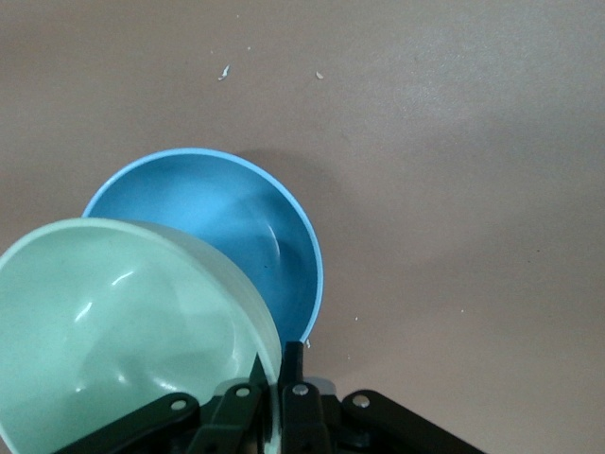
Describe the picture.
A black gripper holds the rim of a pale green bowl above a blue bowl on a plain brownish surface.

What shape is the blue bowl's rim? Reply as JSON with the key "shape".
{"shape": "round"}

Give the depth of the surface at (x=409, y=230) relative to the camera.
Around 239 mm

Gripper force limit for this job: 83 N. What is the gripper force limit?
The gripper force limit is 83 N.

